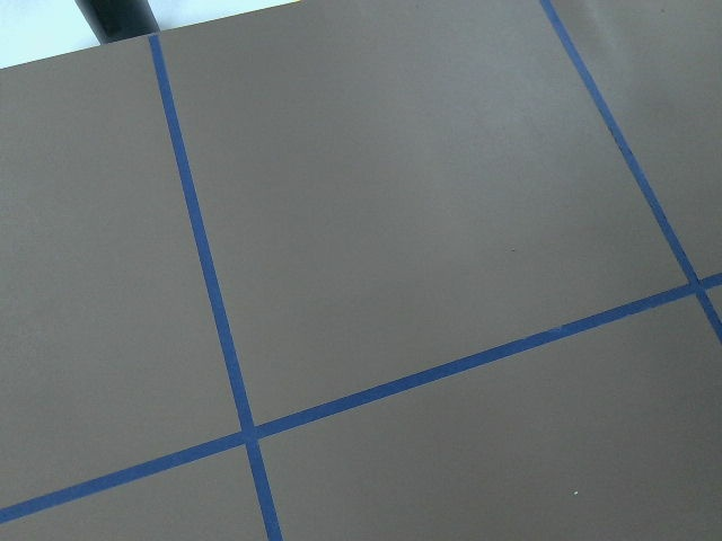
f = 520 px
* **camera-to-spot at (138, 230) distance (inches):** 17.9
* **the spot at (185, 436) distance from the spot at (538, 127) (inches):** 16.4
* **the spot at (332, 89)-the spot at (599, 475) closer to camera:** spot at (599, 475)
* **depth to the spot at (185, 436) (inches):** 16.0
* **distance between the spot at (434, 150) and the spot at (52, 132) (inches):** 13.9
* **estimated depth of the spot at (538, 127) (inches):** 19.8
